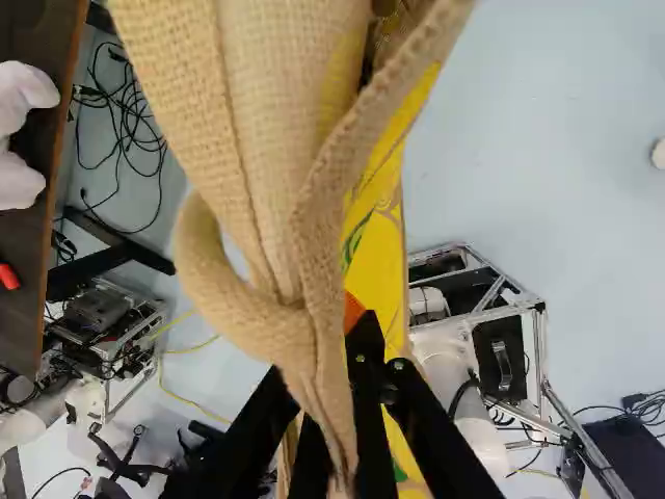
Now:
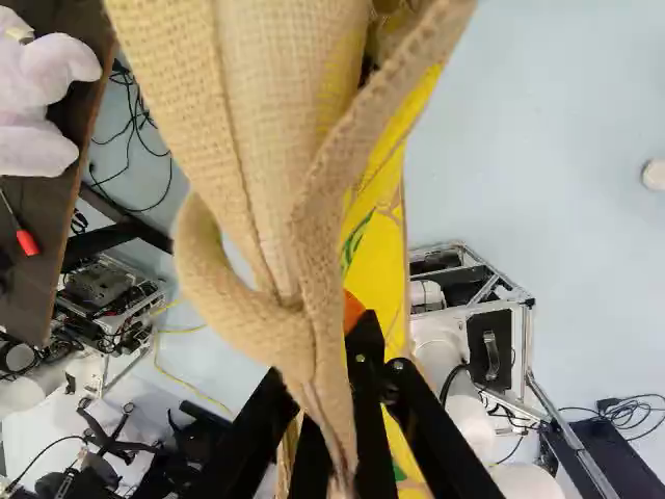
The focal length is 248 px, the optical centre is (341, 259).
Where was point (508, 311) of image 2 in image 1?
[517, 317]
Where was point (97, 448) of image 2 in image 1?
[109, 472]
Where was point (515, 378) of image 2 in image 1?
[531, 388]
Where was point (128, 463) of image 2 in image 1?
[142, 485]
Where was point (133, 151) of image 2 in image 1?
[122, 173]
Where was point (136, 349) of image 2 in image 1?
[139, 373]
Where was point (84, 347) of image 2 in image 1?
[83, 375]
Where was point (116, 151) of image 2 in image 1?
[106, 174]
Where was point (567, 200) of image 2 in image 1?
[574, 189]
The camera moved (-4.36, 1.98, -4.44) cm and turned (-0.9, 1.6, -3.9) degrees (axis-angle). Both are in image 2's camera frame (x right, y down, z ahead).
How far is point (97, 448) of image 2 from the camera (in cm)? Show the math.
In image 1: (109, 472)
Lens distortion: too large to triangulate
Depth by eye ≈ 203.0 cm
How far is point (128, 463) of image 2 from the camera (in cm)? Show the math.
In image 1: (142, 485)
Lens distortion: too large to triangulate
Depth by eye ≈ 206.0 cm
